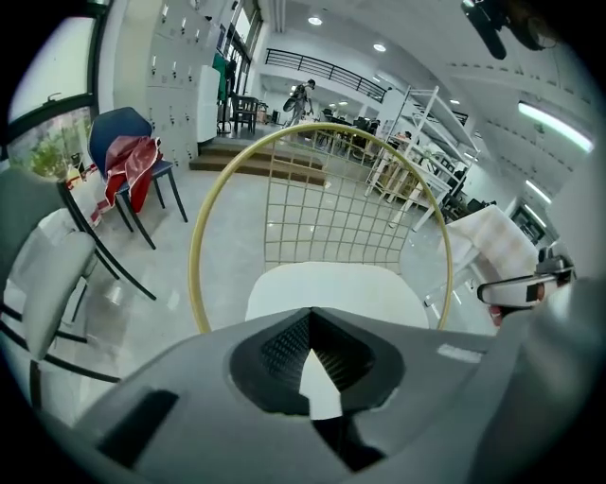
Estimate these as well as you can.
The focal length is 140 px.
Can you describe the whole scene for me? This is a wide, fisheye view of a bright indoor space with a shiny pale floor, several chairs and a wall of white lockers on the left. A chair with a round gold-coloured frame and a wire grid back stands right in front of the gripper. Farther back there are a few steps, white shelving, more furniture and a person near a dark railing.
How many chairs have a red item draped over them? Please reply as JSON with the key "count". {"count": 1}
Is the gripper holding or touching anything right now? No, the gripper doesn't appear to be holding anything.
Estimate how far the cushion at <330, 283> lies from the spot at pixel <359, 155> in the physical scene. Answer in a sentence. The segment joining the spot at pixel <359, 155> and the cushion at <330, 283> has a length of 3.58 m.
